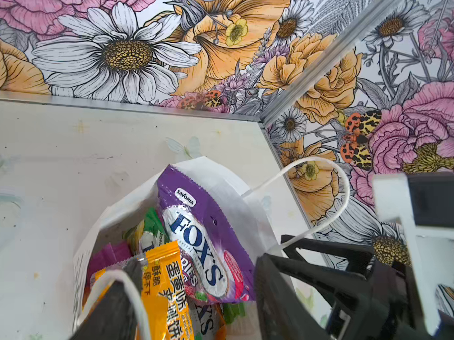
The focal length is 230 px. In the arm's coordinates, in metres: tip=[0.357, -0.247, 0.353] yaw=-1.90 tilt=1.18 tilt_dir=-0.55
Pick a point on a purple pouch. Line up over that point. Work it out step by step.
Purple pouch: at (215, 260)
Spot straight below the gripper: (94, 314)
Gap right in the image: about 0.072 m
Gap up in the image: about 0.032 m
Image right, in the arm's axes = (cos(yaw), sin(yaw)) = (cos(-1.90), sin(-1.90)) = (-0.323, -0.946)
Image up, in the arm's axes = (-sin(yaw), cos(yaw)) = (0.946, -0.323)
Move = gap right * image right + gap up * image up = 0.072 * (-0.323, -0.946) + 0.032 * (0.946, -0.323) = (0.007, -0.078) m
Goal = tip + move = (0.357, -0.247) + (0.007, -0.078) = (0.364, -0.325) m
Distance to move = sqrt(0.007^2 + (-0.078)^2) = 0.078 m
Lined up already (within 0.02 m)? 0.078 >= 0.02, so no
